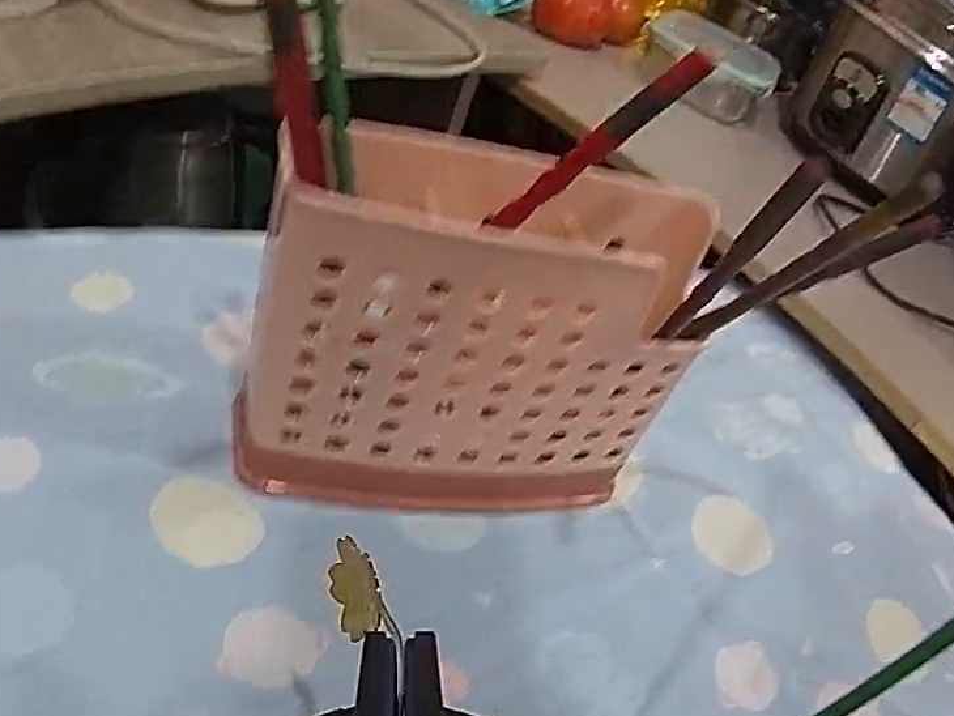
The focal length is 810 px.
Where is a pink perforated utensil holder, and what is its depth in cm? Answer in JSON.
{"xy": [431, 359], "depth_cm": 29.6}
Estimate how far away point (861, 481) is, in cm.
45.8
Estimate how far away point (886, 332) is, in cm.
54.5
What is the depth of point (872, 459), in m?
0.481
